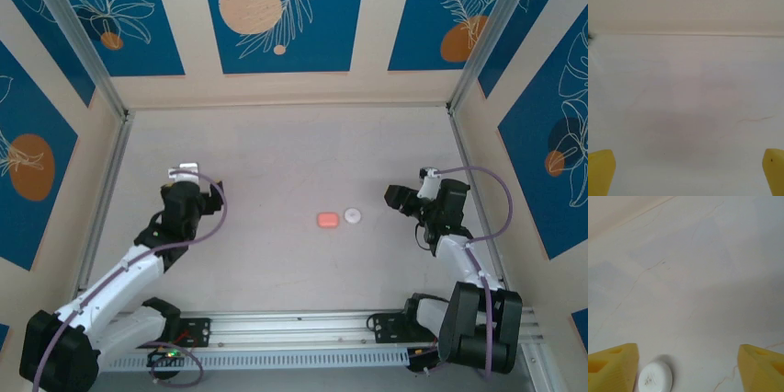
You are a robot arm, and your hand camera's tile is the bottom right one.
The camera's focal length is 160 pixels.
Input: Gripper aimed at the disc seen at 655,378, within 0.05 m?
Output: Nope.
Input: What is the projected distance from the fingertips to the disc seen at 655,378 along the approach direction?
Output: Still 0.063 m.
